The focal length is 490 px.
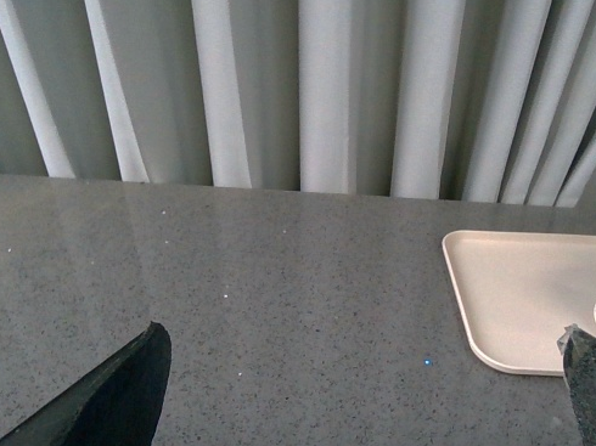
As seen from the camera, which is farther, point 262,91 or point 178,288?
point 262,91

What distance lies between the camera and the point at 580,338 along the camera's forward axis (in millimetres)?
92

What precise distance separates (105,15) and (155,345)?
583mm

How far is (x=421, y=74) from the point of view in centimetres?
58.9

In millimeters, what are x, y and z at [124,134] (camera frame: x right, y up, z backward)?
(-236, 121, -675)

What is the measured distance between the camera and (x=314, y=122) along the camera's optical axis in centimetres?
64.0

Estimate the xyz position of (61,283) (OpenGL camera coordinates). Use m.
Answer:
(-0.248, -0.064, -0.516)

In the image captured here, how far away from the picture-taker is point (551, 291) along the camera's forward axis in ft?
1.621

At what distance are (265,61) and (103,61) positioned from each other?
0.199 m

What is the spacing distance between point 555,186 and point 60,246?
64.3 cm

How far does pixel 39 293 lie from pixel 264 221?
0.265 metres

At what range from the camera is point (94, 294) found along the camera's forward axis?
0.497m

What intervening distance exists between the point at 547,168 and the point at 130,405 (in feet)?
2.206

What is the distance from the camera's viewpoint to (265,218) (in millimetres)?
637

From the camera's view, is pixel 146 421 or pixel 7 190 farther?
pixel 7 190

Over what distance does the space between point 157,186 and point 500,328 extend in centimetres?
51.0

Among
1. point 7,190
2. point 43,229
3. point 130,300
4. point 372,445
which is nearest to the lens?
point 372,445

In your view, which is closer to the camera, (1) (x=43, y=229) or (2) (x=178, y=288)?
(2) (x=178, y=288)

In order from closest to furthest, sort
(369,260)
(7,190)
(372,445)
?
(372,445)
(369,260)
(7,190)

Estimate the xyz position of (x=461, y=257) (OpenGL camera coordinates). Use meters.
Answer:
(0.189, -0.039, -0.552)

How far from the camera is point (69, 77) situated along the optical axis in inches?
26.54

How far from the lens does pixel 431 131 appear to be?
627 mm

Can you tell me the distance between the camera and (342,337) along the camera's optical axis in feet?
1.433
